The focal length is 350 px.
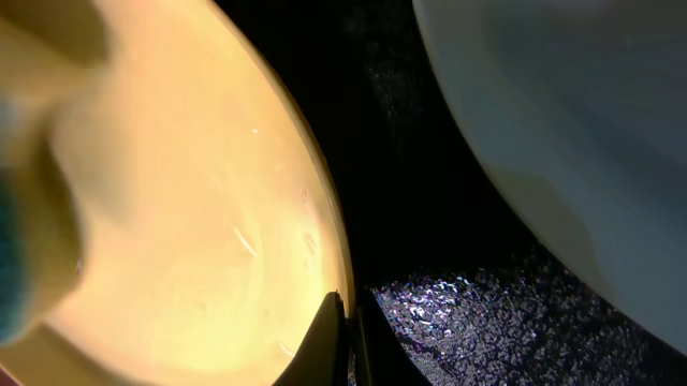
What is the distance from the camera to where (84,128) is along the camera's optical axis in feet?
0.382

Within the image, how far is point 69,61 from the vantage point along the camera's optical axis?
0.360ft

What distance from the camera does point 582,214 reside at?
0.081 m

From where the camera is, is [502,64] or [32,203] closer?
[502,64]

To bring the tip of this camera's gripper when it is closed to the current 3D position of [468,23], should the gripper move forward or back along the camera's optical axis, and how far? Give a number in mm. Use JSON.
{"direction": "back", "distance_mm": 21}

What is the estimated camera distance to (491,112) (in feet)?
0.260

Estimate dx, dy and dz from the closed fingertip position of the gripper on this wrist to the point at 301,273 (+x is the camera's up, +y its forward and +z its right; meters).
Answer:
(0.010, 0.011, -0.012)

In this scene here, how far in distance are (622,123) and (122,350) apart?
7.25 inches

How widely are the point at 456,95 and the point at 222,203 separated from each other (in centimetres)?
7.4

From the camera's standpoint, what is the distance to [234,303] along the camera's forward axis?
12.0 centimetres

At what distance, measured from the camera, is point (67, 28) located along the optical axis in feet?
0.342

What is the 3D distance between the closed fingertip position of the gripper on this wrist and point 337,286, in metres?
0.009

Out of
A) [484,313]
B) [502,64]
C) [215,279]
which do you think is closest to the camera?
[502,64]

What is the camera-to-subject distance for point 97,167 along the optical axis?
120mm

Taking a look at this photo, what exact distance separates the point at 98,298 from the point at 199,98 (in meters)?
0.100

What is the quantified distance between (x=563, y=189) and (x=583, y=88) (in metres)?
0.023

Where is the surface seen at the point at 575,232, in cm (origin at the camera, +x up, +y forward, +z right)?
(-1.0, 8.2, 5.6)

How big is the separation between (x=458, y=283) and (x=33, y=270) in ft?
0.482

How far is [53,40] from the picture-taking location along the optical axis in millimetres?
108

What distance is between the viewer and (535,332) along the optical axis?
9.4cm

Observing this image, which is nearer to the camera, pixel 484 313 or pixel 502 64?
pixel 502 64

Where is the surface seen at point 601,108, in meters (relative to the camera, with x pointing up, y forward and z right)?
(0.017, 0.073, 0.055)

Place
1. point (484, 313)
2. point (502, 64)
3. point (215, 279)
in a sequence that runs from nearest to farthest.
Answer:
point (502, 64) → point (484, 313) → point (215, 279)

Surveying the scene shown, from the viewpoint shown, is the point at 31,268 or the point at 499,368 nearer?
the point at 499,368

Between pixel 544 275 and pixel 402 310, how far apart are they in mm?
40

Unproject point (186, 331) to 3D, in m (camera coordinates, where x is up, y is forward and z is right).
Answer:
(-0.053, 0.131, -0.058)

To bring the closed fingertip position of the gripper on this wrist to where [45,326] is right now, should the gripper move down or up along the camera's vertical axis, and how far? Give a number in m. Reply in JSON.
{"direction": "down", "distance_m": 0.023}
